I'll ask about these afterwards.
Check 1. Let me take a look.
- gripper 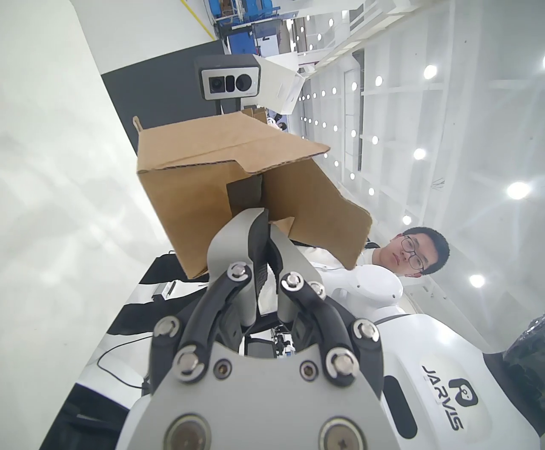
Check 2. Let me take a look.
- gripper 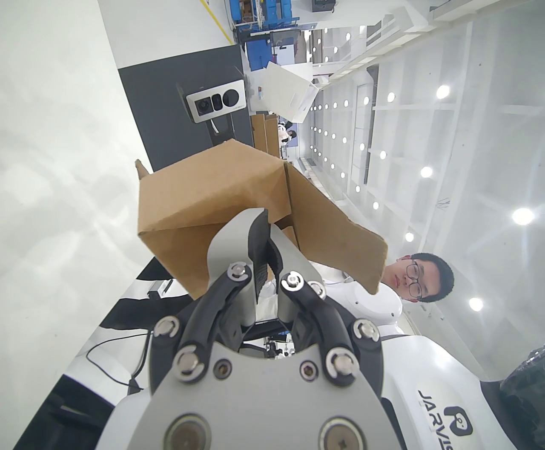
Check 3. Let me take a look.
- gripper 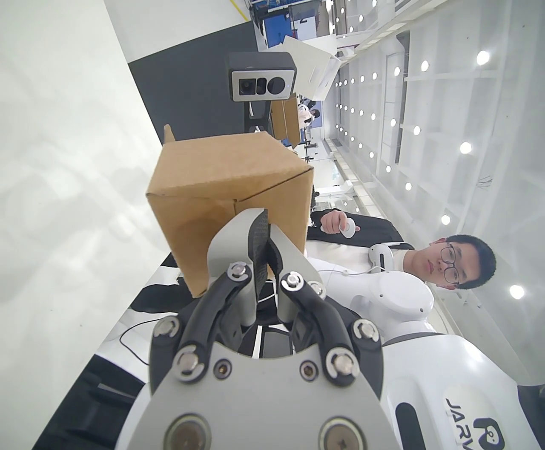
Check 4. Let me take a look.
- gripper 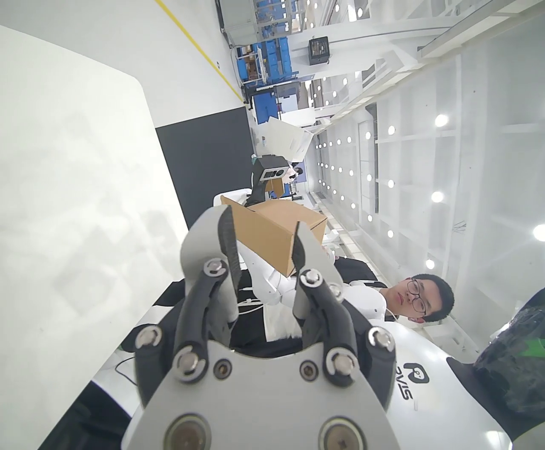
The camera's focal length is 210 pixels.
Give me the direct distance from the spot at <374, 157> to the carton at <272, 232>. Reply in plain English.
My estimate is 7.141 meters.
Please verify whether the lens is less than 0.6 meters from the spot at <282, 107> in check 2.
no
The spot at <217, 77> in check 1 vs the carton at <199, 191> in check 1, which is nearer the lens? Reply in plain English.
That would be the carton at <199, 191> in check 1.
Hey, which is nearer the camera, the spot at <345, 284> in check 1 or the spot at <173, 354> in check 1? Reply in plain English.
Should be the spot at <173, 354> in check 1.
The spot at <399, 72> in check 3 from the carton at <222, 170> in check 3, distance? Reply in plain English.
It's about 7.434 meters.
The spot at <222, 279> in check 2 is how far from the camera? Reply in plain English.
Its depth is about 0.087 meters.
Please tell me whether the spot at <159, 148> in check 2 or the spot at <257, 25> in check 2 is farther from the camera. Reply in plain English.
I think the spot at <257, 25> in check 2.
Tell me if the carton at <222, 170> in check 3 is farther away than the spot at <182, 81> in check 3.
no
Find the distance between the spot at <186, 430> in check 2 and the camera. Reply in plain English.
The depth is 0.045 meters.
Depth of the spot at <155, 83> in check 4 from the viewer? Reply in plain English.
Depth: 1.765 meters.
